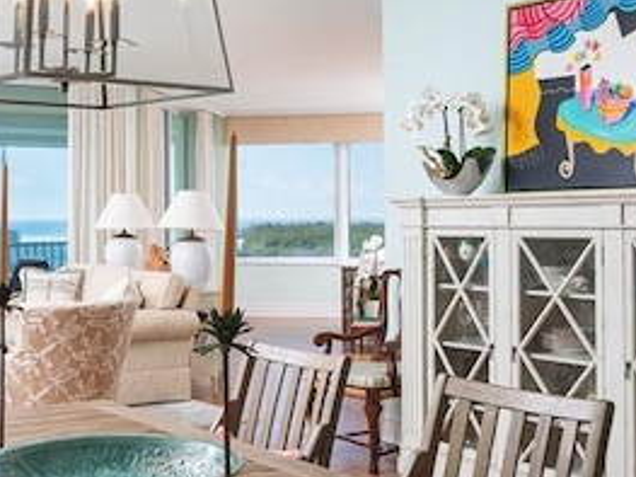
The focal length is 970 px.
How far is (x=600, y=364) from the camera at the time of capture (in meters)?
3.93

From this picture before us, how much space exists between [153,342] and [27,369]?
1.56 metres

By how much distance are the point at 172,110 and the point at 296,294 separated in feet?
9.02

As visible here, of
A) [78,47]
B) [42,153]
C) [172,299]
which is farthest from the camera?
[42,153]

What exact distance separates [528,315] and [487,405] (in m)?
2.27

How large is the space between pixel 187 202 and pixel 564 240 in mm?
4033

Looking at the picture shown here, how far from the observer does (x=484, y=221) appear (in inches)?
171

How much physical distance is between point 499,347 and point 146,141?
5632mm

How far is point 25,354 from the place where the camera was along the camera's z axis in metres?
4.73

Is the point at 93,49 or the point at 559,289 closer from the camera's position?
the point at 93,49

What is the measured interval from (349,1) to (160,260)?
2992 millimetres

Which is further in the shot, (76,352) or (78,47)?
(76,352)

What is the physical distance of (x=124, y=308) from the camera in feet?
16.3

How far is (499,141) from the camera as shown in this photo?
4705mm

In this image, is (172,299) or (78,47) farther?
(172,299)

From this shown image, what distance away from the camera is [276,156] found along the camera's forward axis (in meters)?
11.6

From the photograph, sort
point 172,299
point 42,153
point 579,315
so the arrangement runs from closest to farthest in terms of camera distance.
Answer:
1. point 579,315
2. point 172,299
3. point 42,153

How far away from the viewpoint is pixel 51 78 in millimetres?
1659

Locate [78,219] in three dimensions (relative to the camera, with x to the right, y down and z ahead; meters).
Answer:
(-2.16, -0.17, 8.57)

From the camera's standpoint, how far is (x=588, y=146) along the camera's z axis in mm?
4305

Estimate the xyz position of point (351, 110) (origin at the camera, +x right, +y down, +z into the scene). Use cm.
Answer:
(36, -144, 1110)

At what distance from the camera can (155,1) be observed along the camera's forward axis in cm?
180

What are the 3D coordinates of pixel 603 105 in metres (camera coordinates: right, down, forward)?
(1.18, -0.56, 4.25)
